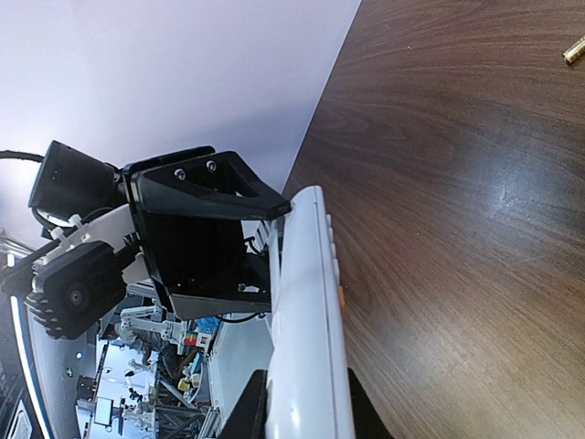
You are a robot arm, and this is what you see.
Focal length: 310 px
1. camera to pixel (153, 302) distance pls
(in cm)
127.0 cm
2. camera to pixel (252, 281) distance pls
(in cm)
18.5 cm
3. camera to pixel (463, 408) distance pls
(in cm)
19.1 cm
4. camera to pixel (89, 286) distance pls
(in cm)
13.1 cm
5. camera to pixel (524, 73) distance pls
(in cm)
20.9 cm
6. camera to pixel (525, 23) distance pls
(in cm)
20.7 cm
